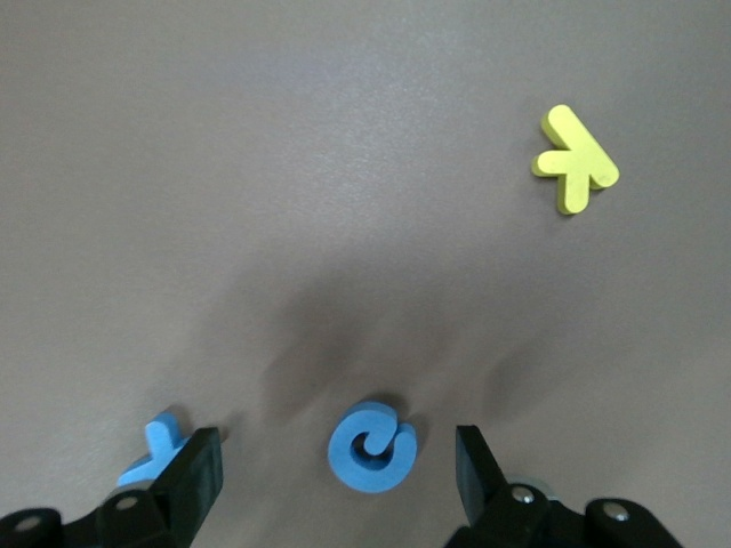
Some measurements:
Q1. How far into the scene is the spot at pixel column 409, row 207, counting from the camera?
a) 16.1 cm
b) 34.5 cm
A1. a) 16.1 cm

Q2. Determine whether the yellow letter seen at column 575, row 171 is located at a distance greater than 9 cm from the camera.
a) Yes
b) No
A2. a) Yes

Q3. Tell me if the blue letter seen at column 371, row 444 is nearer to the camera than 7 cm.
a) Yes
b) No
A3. b) No

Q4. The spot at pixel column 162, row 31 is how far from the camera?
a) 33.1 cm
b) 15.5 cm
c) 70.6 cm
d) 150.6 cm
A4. b) 15.5 cm

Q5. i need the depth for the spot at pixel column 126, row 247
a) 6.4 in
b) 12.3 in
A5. a) 6.4 in

